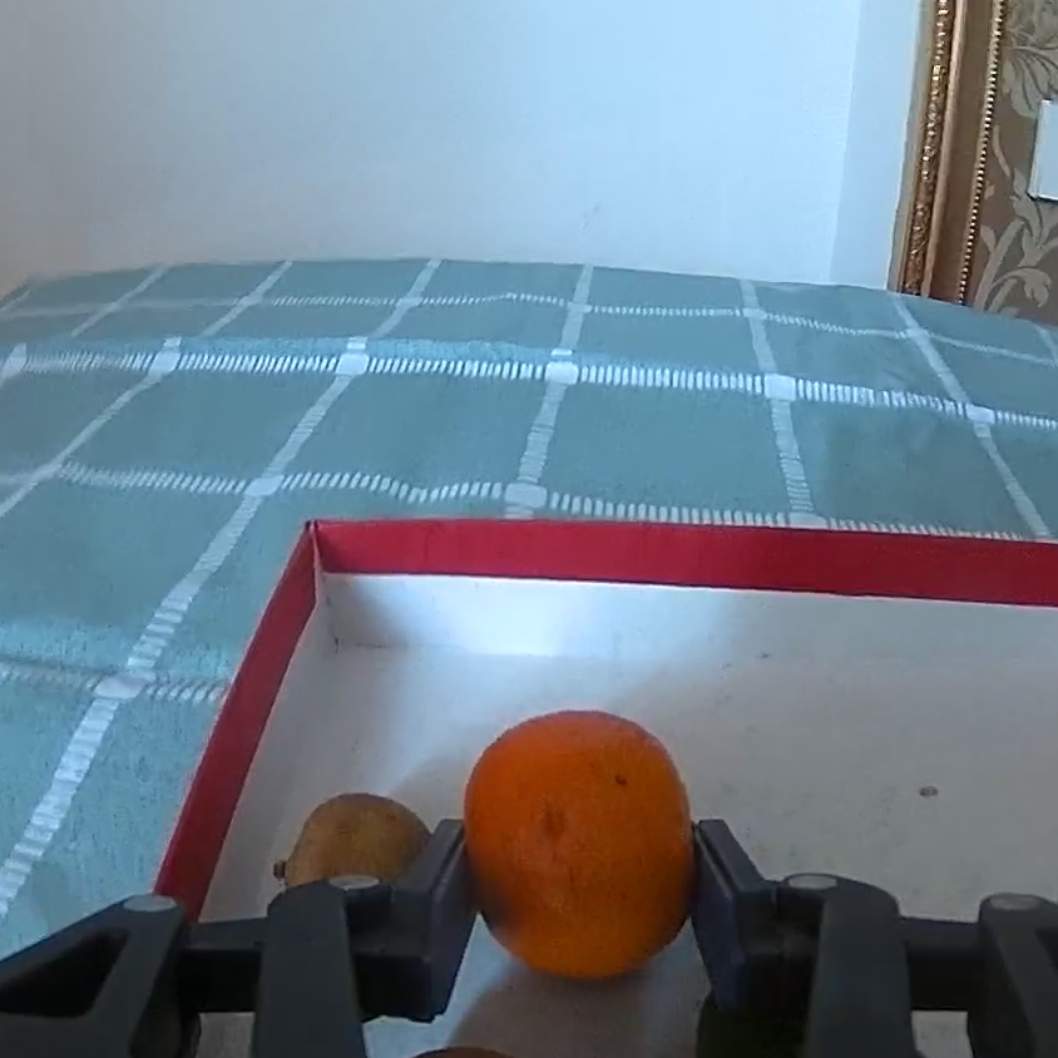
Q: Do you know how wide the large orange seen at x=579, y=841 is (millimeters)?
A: around 32 mm
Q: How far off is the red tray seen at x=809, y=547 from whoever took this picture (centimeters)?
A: around 21.4 cm
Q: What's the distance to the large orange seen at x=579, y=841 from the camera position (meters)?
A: around 0.123 m
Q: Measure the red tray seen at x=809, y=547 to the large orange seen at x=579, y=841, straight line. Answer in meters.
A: around 0.115 m
